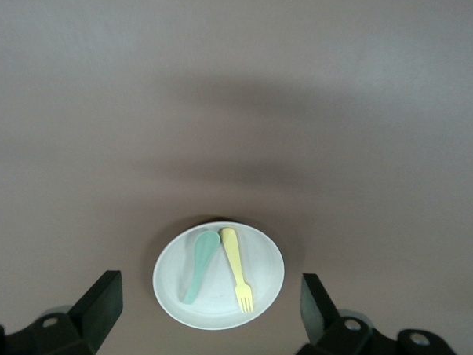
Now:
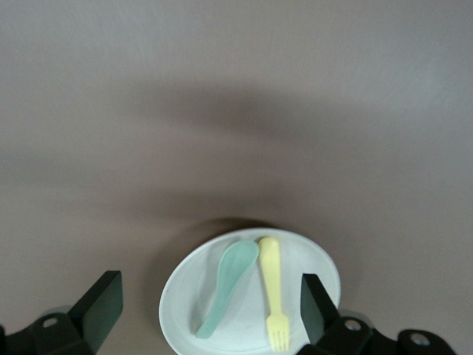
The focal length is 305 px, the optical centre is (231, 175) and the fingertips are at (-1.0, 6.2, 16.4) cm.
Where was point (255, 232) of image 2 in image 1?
[218, 224]
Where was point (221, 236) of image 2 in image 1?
[193, 228]
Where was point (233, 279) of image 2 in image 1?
[204, 258]
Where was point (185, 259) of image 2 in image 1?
[167, 245]
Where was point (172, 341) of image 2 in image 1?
[166, 307]
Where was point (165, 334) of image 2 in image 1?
[160, 302]
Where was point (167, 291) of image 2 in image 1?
[158, 269]
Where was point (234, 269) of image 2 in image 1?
[205, 251]
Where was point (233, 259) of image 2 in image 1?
[203, 244]
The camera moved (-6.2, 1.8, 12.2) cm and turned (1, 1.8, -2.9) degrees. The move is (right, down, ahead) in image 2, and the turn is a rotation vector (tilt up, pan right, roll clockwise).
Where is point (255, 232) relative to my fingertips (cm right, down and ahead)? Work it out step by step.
Same point in image 1: (218, 224)
Lens distortion: small
Without the rotation = (218, 224) rotated by (-1, -1.8, 2.9) degrees = (206, 229)
Disparity in x = 206 - 255 = -49 px
Pixels from centre = 206 - 231 = -25 px
Depth = (focal length · move right - pixels from centre · move ahead) / disparity = (305 · (-6.2) - (-25) · 12.2) / (-49) = (-1891 - (-305)) / (-49) = -1586 / (-49) = 32.4 cm
Right of the camera = (x - centre x) · depth / focal length = (255 - 231) · 32.4 / 305 = 2.5 cm
Down from the camera = (y - centre y) · depth / focal length = (232 - 175) · 32.4 / 305 = 6.1 cm
From the fingertips = (right, down, depth) - fingertips = (2.5, 6.1, 32.4) - (-1.0, 6.2, 16.4) = (3.5, -0.1, 16.0) cm
Between the fingers? no
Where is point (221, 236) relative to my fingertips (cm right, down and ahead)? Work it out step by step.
Same point in image 1: (193, 228)
Lens distortion: small
Without the rotation = (193, 228) rotated by (-1, -1.8, 2.9) degrees = (180, 232)
Disparity in x = 180 - 221 = -41 px
Pixels from centre = 180 - 231 = -51 px
Depth = (focal length · move right - pixels from centre · move ahead) / disparity = (305 · (-6.2) - (-51) · 12.2) / (-41) = (-1891 - (-622.2)) / (-41) = -1268.8 / (-41) = 30.9 cm
Right of the camera = (x - centre x) · depth / focal length = (221 - 231) · 30.9 / 305 = -1.0 cm
Down from the camera = (y - centre y) · depth / focal length = (236 - 175) · 30.9 / 305 = 6.2 cm
From the fingertips = (right, down, depth) - fingertips = (-1.0, 6.2, 30.9) - (-1.0, 6.2, 16.4) = (0.0, 0.0, 14.5) cm
Between the fingers? no
